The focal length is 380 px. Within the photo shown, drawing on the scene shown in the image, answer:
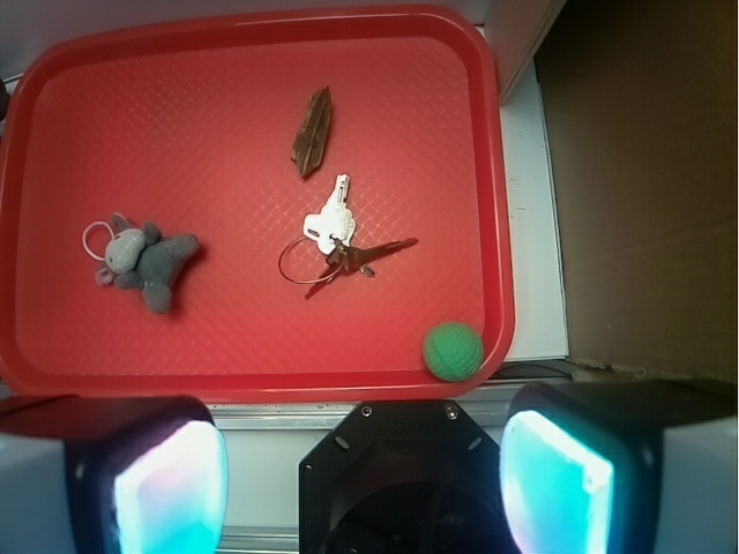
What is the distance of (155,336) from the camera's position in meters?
0.298

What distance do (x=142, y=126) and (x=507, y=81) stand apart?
299 mm

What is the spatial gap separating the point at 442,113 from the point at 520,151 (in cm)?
6.9

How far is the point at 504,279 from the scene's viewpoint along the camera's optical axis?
276mm

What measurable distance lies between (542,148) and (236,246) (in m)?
0.255

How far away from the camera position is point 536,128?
0.297 metres

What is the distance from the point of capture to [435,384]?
27.0cm

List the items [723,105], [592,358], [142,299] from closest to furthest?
[723,105] → [592,358] → [142,299]

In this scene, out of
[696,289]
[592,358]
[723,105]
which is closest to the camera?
[723,105]

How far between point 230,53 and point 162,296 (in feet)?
0.701

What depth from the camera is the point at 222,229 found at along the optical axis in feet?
0.994

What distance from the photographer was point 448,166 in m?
0.297

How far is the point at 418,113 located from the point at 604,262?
6.95 inches

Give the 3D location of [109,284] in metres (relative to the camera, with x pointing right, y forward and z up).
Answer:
(-0.199, 0.304, -0.002)

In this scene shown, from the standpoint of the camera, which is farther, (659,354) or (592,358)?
(592,358)

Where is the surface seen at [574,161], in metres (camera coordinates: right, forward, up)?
(0.158, 0.260, 0.086)

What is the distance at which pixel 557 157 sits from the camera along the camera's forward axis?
285 mm

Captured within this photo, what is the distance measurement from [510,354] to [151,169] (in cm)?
32.5

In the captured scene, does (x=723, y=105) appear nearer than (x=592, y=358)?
Yes

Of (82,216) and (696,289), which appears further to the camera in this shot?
(82,216)

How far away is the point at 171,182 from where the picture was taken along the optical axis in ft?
1.015

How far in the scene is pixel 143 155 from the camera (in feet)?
1.028

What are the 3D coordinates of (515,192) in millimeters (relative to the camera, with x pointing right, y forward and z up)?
(129, 294, 71)
